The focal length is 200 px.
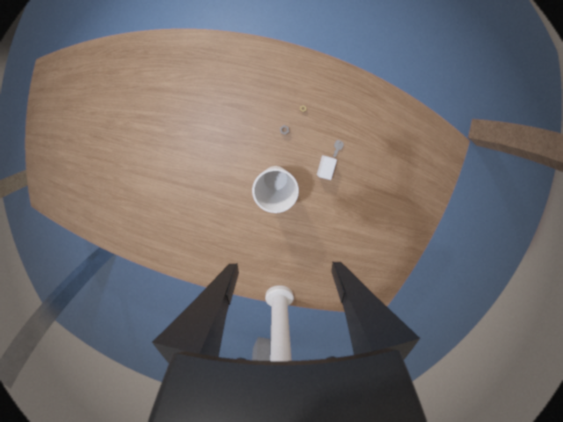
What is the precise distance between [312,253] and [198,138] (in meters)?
0.438

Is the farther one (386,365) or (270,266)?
(270,266)

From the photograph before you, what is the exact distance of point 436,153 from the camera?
467mm

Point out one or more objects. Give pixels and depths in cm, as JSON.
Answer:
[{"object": "block", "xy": [326, 167], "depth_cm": 45.8}, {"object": "cup", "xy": [275, 190], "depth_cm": 49.6}, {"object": "key", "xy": [338, 147], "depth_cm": 46.1}]

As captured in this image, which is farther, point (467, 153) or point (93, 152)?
point (467, 153)

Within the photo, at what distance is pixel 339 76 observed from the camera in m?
0.397

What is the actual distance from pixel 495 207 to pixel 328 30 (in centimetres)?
219.5

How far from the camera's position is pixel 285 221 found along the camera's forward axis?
1.754ft

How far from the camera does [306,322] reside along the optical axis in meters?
1.607

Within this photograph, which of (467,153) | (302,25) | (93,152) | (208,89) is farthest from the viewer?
(467,153)

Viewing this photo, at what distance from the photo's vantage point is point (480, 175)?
44.30 inches

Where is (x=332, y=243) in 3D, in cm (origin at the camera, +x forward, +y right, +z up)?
(56.5, 14.4, -9.2)

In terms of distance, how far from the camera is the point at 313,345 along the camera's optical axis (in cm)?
177.4

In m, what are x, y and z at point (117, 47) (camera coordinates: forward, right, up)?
(0.316, -0.479, 0.477)

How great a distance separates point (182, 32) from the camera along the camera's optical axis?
13.04 inches

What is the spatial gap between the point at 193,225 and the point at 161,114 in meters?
0.313

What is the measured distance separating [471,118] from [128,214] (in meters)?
2.093

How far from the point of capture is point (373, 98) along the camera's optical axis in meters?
0.416
